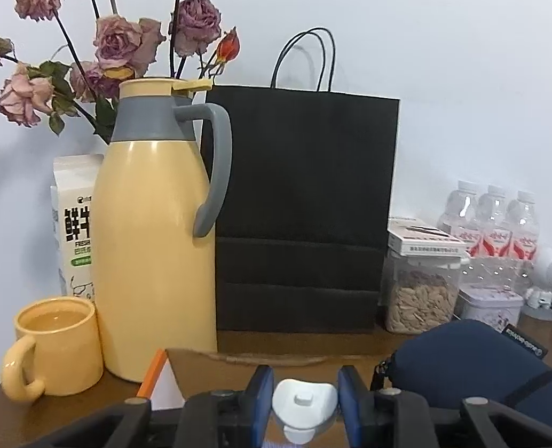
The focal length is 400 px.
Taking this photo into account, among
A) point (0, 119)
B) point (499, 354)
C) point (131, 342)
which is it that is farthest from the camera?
point (0, 119)

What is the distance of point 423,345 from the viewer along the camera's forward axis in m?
0.179

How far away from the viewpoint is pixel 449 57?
0.587 m

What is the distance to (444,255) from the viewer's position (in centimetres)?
48.5

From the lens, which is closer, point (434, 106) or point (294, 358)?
point (294, 358)

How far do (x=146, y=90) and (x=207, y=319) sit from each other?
0.823 ft

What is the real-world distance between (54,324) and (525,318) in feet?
2.418

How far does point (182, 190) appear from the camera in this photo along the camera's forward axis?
377mm

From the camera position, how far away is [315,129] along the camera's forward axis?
1.655 ft

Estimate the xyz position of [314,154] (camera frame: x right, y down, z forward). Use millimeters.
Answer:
(48, -90, 509)

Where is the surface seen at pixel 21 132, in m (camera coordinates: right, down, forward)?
(-0.448, -0.175, 0.588)

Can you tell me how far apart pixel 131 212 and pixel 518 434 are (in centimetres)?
35.5

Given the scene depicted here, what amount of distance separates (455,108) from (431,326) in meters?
0.361

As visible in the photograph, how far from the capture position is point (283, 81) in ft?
1.942

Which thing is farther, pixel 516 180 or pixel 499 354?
pixel 516 180

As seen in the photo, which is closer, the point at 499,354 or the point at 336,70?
the point at 499,354

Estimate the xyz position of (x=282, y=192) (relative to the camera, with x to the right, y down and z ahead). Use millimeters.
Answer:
(8, -41, 518)

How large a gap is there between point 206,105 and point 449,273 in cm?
38.7

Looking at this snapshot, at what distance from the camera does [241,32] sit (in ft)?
1.885

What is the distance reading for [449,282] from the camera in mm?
521

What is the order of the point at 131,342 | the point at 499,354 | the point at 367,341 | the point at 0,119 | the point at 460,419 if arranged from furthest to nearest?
1. the point at 0,119
2. the point at 367,341
3. the point at 131,342
4. the point at 499,354
5. the point at 460,419

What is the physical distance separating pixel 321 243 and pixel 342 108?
0.590 feet

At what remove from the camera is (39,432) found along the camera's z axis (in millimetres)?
284
